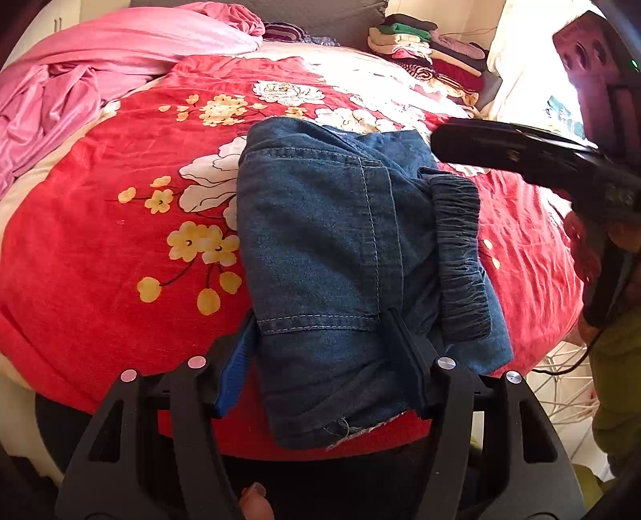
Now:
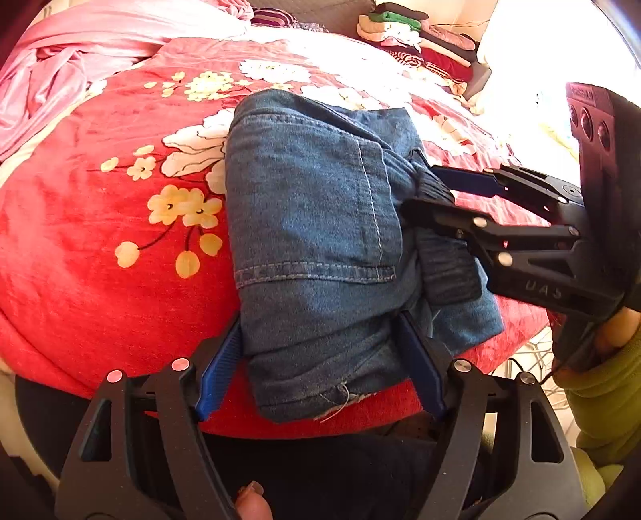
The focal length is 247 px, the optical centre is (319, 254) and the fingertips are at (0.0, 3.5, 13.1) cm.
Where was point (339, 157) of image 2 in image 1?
[343, 196]
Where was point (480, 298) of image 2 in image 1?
[491, 330]
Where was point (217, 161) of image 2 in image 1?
[233, 196]
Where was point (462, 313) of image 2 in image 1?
[473, 345]
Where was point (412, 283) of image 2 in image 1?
[421, 314]
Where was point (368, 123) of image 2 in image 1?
[382, 146]
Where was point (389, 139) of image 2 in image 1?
[404, 162]
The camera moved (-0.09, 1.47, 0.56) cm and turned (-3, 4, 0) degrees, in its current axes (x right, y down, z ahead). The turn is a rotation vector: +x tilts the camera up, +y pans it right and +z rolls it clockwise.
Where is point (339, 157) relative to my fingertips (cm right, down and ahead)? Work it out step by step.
Match in image 1: (343, 196)
Lens distortion: too large to triangulate
Depth by eye ≈ 12.0 cm
Right of the camera ≈ 1.0 cm
Down from the camera ≈ -5.0 cm
Offset = (right, down, depth) − fingertips = (1.0, -5.0, 12.0) − (0.0, 3.5, 13.1) = (1.0, -8.5, -1.1) cm
If I closed now, would that point be between the fingertips? no
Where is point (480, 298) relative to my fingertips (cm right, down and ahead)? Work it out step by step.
Match in image 1: (491, 330)
Lens distortion: too large to triangulate
Depth by eye ≈ 14.7 cm
Right of the camera ≈ 11.5 cm
Down from the camera ≈ 3.1 cm
Offset = (right, down, depth) − fingertips = (11.5, 3.1, 14.7) − (0.0, 3.5, 13.1) = (11.5, -0.4, 1.6) cm
If I closed now, would that point be between the fingertips? no
